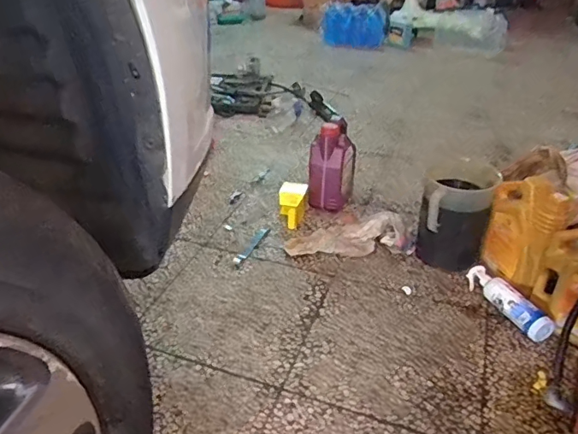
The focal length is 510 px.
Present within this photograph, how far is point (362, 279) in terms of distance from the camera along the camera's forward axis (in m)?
1.310

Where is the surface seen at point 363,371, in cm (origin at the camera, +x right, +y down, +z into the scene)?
(15.8, 32.5, 107.2)

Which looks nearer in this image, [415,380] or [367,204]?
[415,380]

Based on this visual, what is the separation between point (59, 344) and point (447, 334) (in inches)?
37.98

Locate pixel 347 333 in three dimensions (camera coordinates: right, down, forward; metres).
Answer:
(0.133, 0.266, 1.157)

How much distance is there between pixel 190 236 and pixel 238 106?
36.08 inches

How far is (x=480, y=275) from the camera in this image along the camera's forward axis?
1.298 metres

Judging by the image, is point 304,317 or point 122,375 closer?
point 122,375

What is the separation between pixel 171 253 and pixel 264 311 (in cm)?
32.6

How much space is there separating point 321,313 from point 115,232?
28.13 inches

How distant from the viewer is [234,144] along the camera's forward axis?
186.1 cm

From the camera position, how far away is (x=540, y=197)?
45.24 inches

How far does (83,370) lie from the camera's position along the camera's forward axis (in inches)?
16.45

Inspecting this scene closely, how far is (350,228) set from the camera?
4.758 feet

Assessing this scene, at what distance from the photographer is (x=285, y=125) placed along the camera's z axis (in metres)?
1.916

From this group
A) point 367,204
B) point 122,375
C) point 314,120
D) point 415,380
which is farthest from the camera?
point 314,120

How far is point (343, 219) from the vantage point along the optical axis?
1.486m

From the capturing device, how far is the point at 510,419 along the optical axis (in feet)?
3.236

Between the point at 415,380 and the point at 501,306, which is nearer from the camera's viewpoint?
the point at 415,380

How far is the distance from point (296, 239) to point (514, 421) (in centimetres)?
69.5

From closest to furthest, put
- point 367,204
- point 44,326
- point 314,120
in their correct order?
1. point 44,326
2. point 367,204
3. point 314,120

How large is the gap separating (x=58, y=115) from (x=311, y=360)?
0.751 m

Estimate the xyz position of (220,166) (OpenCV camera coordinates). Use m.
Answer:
(-0.238, -0.176, 1.758)
